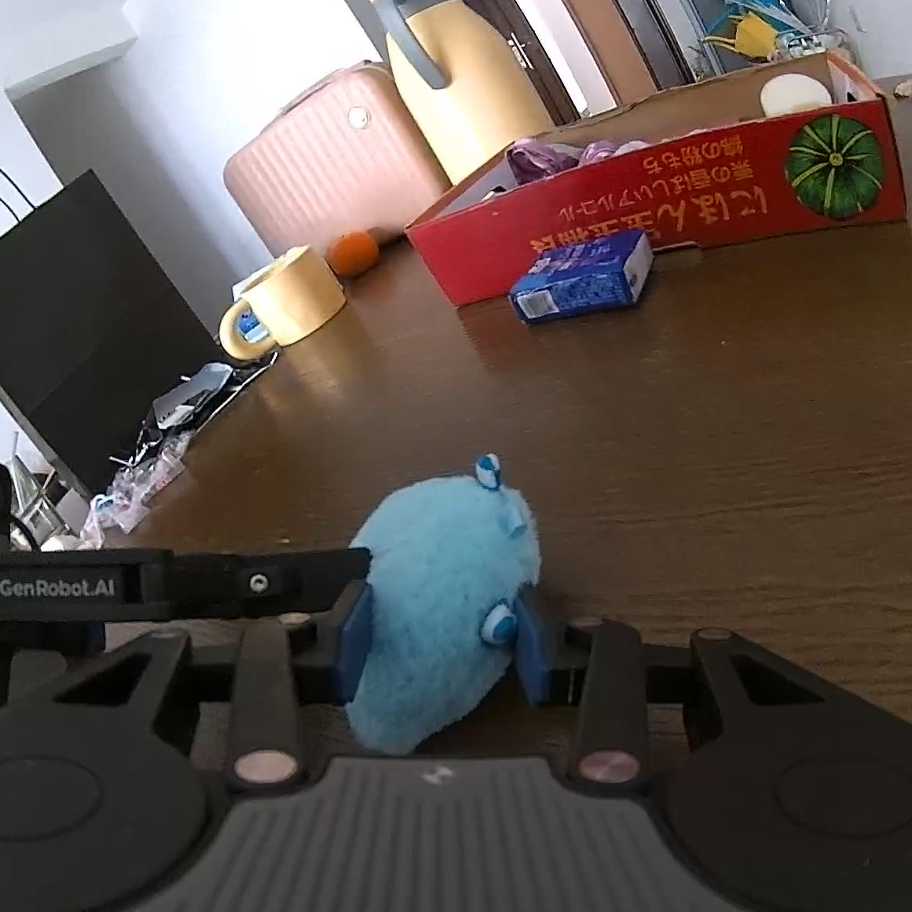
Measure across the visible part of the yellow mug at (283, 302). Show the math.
Actual size ≈ 14.2 cm
Edge pixels: (222, 345), (331, 270)
Size in the image = √((331 − 222)² + (345 − 270)²) = 132 px
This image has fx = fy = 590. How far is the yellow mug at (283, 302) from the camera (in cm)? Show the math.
Distance = focal length × actual size ÷ size in the image = 590 × 14.2 ÷ 132 = 63.5 cm
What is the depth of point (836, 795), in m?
0.044
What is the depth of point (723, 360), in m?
0.221
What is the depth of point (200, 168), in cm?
320.8
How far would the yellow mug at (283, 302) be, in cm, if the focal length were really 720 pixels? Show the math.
Distance = focal length × actual size ÷ size in the image = 720 × 14.2 ÷ 132 = 77.5 cm
